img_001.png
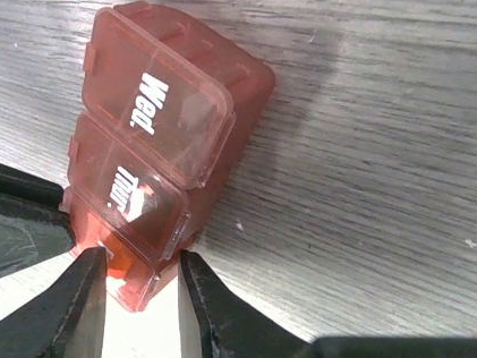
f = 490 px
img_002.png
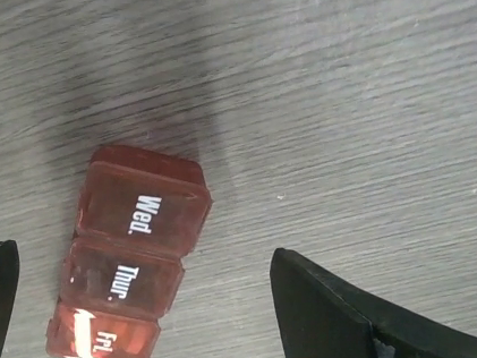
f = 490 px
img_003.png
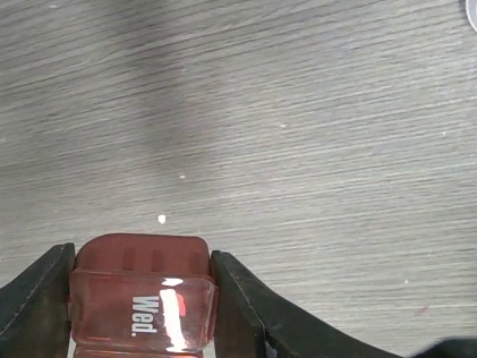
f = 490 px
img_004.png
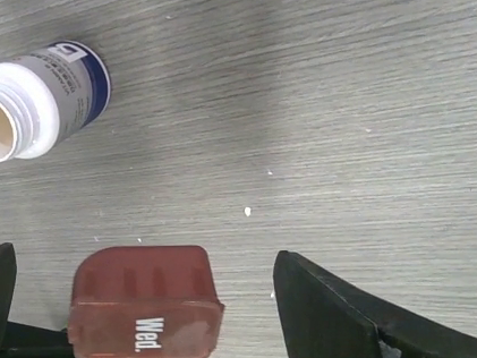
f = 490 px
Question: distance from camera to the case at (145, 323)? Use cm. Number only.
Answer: 12.5

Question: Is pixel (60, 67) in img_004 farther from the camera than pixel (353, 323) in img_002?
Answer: yep

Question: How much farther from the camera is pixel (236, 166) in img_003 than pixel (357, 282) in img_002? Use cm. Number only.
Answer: 4.3

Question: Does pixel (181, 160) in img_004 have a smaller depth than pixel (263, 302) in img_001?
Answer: nope

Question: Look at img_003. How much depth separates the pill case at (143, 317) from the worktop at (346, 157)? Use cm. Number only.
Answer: 11.4

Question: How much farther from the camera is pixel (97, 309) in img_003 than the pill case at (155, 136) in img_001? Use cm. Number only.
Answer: 2.0

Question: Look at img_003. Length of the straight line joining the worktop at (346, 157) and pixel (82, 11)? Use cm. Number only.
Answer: 14.1

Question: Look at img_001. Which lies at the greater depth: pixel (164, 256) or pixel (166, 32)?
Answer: pixel (164, 256)

